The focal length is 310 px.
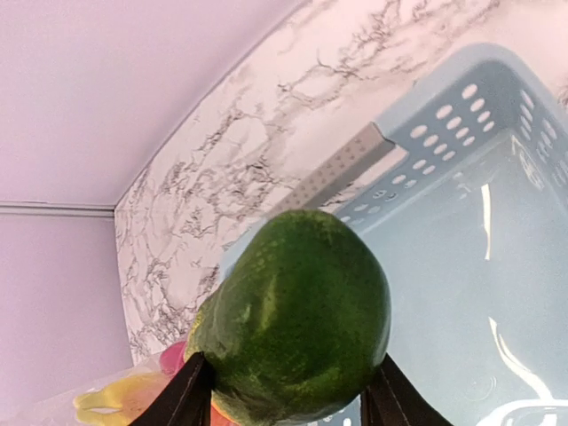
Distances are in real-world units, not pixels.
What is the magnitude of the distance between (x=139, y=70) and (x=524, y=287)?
1.480 ft

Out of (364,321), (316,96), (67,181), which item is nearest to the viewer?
(364,321)

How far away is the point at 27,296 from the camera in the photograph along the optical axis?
58.5 cm

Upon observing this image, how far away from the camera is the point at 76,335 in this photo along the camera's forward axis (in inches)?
25.05

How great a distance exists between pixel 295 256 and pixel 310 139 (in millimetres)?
212

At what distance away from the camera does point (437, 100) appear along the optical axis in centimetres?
10.7

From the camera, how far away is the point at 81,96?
357 mm

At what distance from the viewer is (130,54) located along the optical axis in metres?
0.32

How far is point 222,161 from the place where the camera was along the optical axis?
1.176 feet

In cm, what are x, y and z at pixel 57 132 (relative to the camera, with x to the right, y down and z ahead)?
(-37.5, -13.3, 41.9)

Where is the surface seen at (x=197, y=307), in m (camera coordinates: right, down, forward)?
(-0.108, 0.132, 0.395)

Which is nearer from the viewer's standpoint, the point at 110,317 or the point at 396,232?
the point at 396,232

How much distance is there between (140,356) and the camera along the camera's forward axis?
0.60 metres

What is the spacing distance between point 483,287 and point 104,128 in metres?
0.54

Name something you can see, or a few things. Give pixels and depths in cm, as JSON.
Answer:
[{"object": "green melon", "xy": [297, 311], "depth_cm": 6.0}]

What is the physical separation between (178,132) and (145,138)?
101mm

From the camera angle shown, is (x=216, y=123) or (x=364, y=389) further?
(x=216, y=123)

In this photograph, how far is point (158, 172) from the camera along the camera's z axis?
19.98 inches
